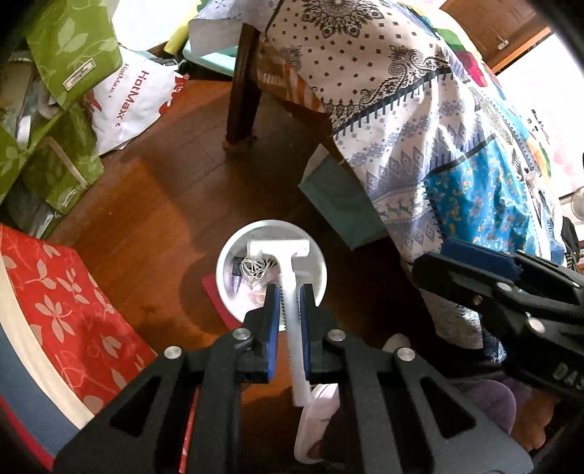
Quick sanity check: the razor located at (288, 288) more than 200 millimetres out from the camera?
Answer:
no
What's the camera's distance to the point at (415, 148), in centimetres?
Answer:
21.4 centimetres
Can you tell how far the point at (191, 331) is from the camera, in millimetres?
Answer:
460 millimetres
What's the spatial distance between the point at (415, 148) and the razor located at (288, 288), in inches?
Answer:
8.5 inches
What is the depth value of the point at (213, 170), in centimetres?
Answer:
55.6 centimetres
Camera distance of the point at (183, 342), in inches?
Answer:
17.6 inches
